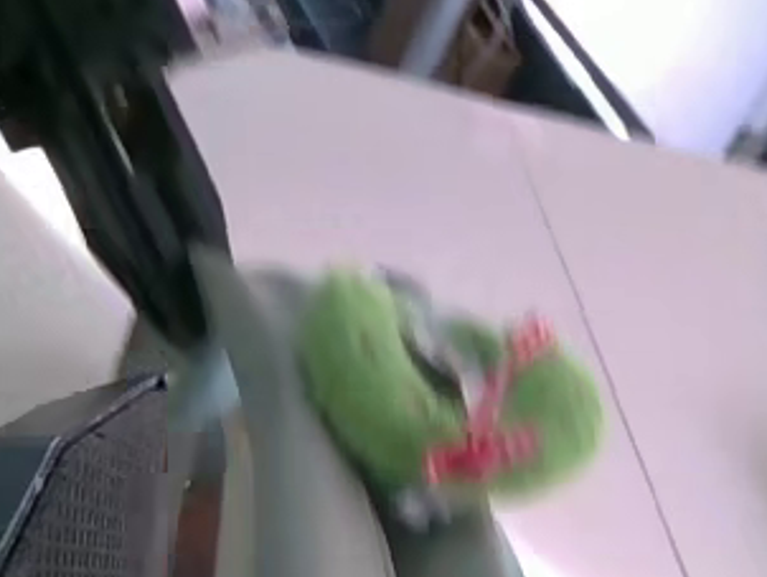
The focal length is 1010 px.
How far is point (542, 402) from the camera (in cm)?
19.7
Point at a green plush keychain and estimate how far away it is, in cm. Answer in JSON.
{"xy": [458, 413], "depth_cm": 19.5}
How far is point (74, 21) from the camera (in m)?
0.219
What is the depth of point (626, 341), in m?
0.559
